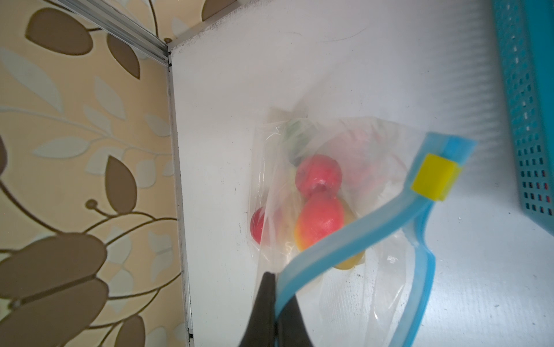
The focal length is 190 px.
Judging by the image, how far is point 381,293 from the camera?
0.895ft

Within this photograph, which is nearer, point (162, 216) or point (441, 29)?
point (441, 29)

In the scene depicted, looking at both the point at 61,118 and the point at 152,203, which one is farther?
the point at 152,203

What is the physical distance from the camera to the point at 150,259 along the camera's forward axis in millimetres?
426

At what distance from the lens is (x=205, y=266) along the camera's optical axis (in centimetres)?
40.4

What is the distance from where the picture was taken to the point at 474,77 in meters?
0.239

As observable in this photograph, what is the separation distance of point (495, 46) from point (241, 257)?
1.522 ft

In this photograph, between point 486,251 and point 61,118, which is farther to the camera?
point 61,118

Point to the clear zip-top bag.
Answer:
(329,141)

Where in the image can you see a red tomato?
(317, 175)

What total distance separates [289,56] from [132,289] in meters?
0.520

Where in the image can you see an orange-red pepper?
(319, 219)

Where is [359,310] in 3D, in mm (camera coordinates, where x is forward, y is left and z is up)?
(284, -122, -190)

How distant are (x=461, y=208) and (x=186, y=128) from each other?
19.58 inches

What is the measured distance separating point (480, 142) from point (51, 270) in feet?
2.032

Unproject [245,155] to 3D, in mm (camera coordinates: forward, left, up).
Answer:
(372, 60, 32)

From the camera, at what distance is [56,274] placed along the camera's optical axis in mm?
297

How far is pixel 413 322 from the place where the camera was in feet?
0.843

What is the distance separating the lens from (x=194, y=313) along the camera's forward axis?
0.413m

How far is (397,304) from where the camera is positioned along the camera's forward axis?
0.870 ft
